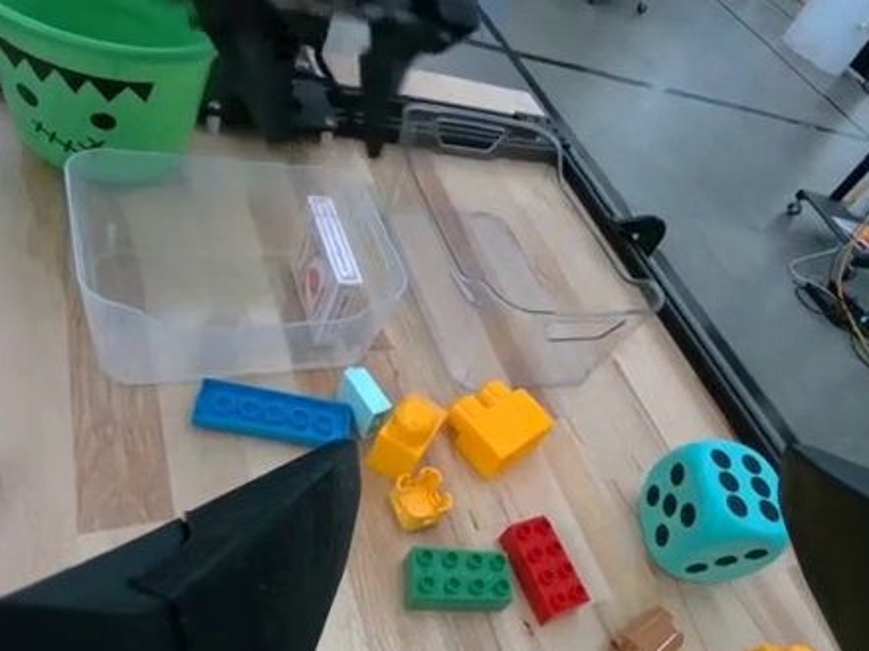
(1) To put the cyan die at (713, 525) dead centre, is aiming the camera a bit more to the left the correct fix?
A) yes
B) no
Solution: B)
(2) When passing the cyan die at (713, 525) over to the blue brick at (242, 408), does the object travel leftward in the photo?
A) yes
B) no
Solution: A)
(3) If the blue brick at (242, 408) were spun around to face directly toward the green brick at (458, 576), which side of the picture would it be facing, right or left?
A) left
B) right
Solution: B)
